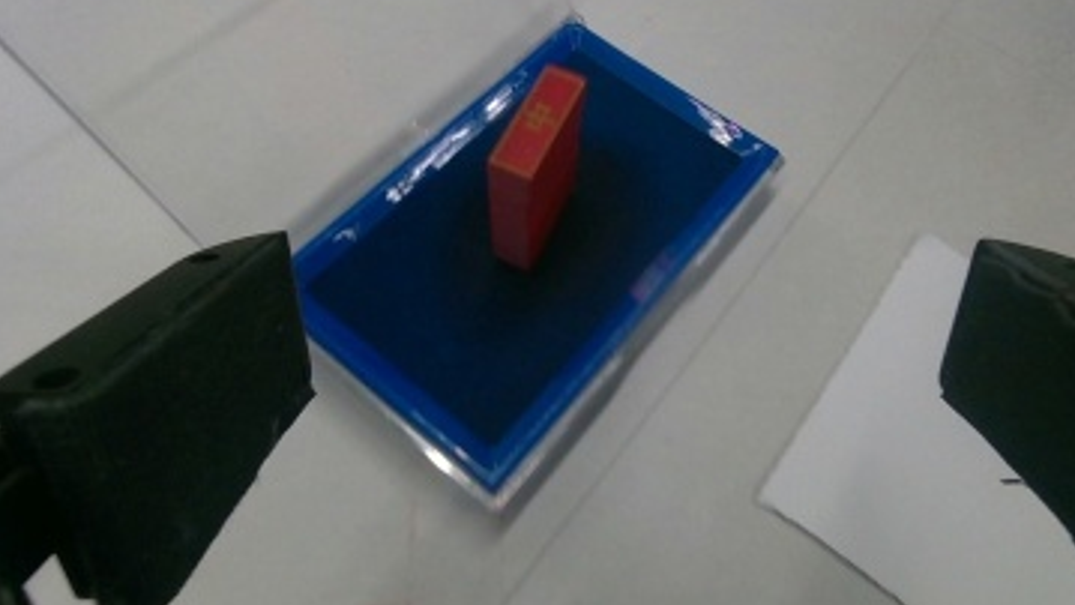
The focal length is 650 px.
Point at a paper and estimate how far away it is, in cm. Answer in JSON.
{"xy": [890, 480], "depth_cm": 17.6}
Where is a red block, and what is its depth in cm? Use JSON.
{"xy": [534, 157], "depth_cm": 14.7}
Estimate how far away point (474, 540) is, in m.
0.16
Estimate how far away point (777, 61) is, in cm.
23.8
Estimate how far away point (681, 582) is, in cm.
16.1
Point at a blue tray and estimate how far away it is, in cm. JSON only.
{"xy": [477, 339], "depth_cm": 16.8}
